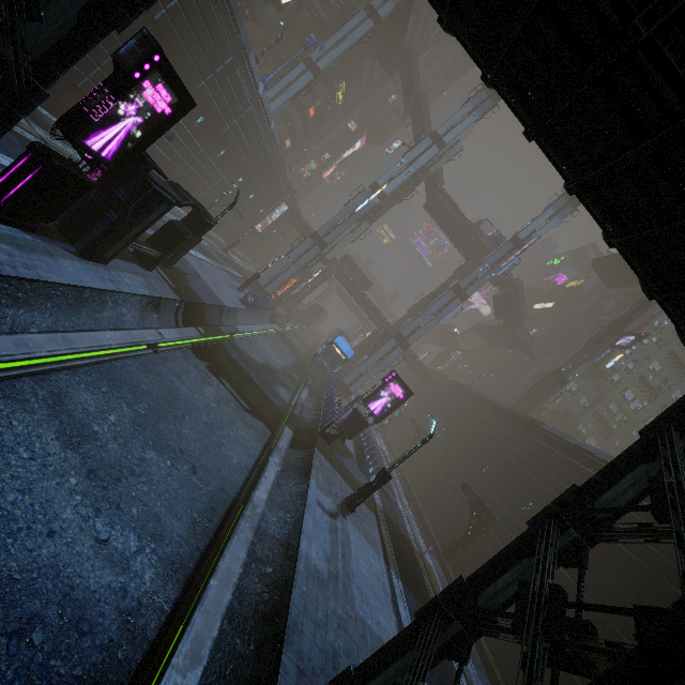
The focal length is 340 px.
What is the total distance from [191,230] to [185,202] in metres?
3.11

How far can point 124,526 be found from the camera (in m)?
7.21

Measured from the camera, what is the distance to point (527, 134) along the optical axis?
6559mm

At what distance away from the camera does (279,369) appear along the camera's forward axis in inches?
1133

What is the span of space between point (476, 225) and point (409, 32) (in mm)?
37853

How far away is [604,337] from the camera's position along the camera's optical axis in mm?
40906

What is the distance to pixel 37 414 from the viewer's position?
7.33 meters

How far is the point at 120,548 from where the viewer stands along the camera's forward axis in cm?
679

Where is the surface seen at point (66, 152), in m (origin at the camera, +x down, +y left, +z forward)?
(-9.86, 14.31, 17.78)

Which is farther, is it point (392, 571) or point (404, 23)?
point (404, 23)

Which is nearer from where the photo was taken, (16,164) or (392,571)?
(16,164)

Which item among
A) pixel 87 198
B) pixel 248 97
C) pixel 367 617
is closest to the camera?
pixel 367 617

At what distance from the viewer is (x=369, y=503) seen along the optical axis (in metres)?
19.2

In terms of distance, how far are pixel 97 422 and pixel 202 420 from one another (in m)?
4.44

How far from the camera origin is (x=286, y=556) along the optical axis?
9.82 meters

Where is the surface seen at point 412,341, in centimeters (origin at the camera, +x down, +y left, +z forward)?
(-6, -841, 4109)

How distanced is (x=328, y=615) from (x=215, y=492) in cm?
458

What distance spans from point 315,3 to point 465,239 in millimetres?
40869

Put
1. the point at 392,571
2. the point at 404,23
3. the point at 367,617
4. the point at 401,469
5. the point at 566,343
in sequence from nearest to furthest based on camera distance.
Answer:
the point at 367,617, the point at 392,571, the point at 401,469, the point at 404,23, the point at 566,343

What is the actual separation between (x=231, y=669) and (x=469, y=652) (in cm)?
466

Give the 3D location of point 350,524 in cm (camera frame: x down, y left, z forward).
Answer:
(778, -34, 1461)

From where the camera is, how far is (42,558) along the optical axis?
18.4 ft

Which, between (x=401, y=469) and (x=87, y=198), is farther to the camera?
(x=401, y=469)
